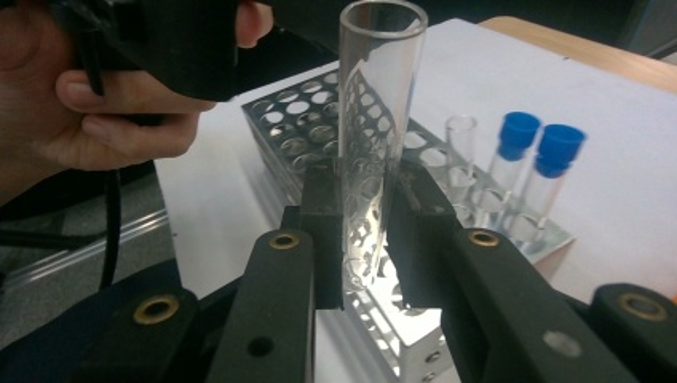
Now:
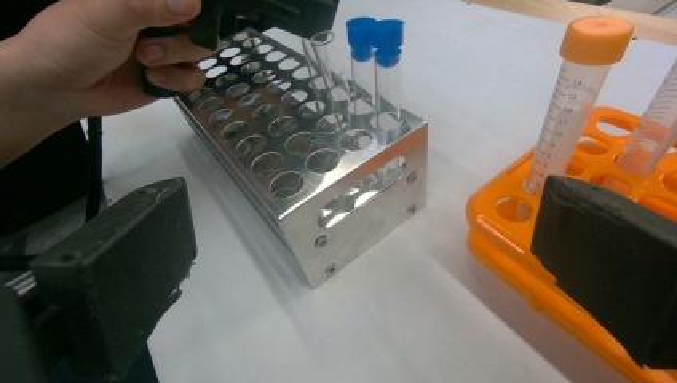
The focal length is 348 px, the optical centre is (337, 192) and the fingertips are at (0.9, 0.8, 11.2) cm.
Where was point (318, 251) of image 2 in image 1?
[426, 366]
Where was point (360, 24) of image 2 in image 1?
[520, 122]
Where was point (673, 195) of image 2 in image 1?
out of view
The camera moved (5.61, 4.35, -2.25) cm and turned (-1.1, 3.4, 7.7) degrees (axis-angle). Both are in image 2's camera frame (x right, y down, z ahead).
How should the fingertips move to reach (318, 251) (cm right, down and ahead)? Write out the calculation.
Match in image 1: (426, 366)
Lens distortion: small
Corrected for the turn = (426, 366) rotated by (1.1, -3.4, -7.7) degrees = (425, 343)
Parallax in x = 425 − 318 = 107 px
Pixels from centre = 425 − 337 = 88 px
Depth = (focal length × move right − pixels from centre × move ahead) / parallax = (348 × 5.61 − 88 × (-2.25)) / 107 = (1952.28 − (-198)) / 107 = 2150.28 / 107 = 20.1 cm
Right of the camera = (x − centre x) × depth / focal length = (318 − 337) × 20.1 / 348 = -1.1 cm
Down from the camera = (y − centre y) × depth / focal length = (251 − 192) × 20.1 / 348 = 3.4 cm
From the fingertips = (right, down, depth) − fingertips = (-1.1, 3.4, 20.1) − (0.9, 0.8, 11.2) = (-2.0, 2.6, 8.9) cm
Would closing now pinch that exact spot? no
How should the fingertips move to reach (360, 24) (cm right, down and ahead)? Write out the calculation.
Match in image 1: (520, 122)
Lens distortion: small
Corrected for the turn = (520, 122) rotated by (1.1, -3.4, -7.7) degrees = (484, 95)
Parallax in x = 484 − 360 = 124 px
Pixels from centre = 484 − 337 = 147 px
Depth = (focal length × move right − pixels from centre × move ahead) / parallax = (348 × 5.61 − 147 × (-2.25)) / 124 = (1952.28 − (-330.75)) / 124 = 2283.03 / 124 = 18.4 cm
Right of the camera = (x − centre x) × depth / focal length = (360 − 337) × 18.4 / 348 = 1.2 cm
Down from the camera = (y − centre y) × depth / focal length = (24 − 192) × 18.4 / 348 = -8.9 cm
From the fingertips = (right, down, depth) − fingertips = (1.2, -8.9, 18.4) − (0.9, 0.8, 11.2) = (0.3, -9.7, 7.2) cm
Would closing now pinch that exact spot? no
